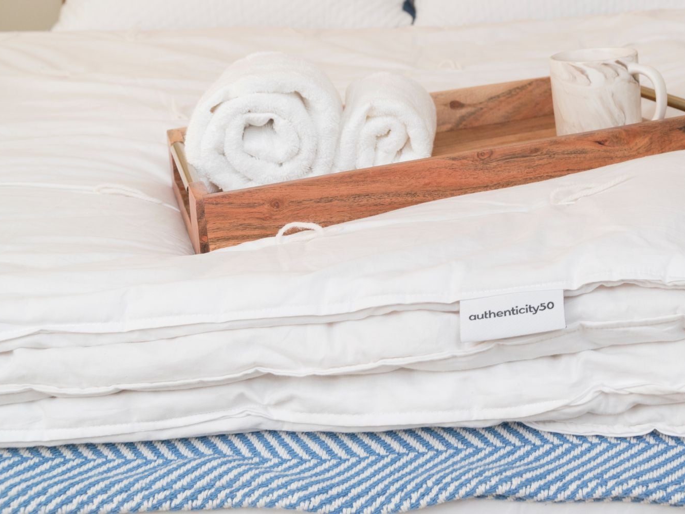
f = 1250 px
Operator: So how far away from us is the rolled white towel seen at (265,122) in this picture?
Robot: 1.06 m.
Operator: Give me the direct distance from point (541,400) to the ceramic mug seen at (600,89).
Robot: I'd say 0.39 m.
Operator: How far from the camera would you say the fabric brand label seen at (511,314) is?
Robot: Roughly 0.84 m from the viewpoint.
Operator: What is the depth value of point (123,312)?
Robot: Around 0.85 m.
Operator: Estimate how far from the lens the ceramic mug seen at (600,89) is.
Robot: Depth: 1.14 m.
